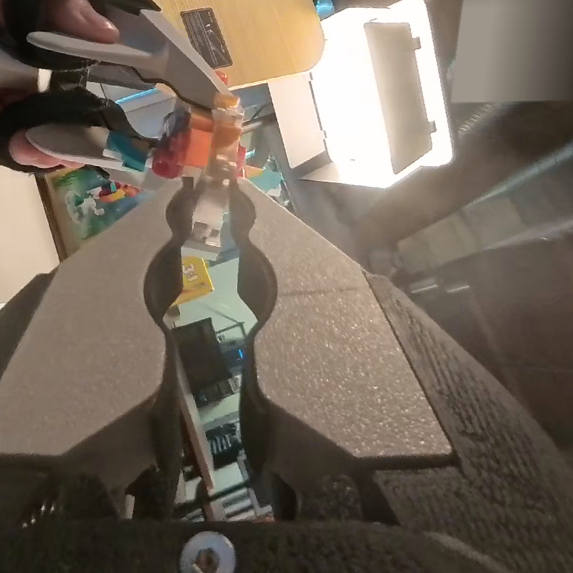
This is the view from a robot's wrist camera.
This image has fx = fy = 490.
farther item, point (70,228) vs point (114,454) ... point (70,228)
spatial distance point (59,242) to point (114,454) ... 0.491 metres
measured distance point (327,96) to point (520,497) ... 0.767 metres
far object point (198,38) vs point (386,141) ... point (386,141)
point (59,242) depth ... 0.498 metres
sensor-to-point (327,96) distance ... 0.759 metres
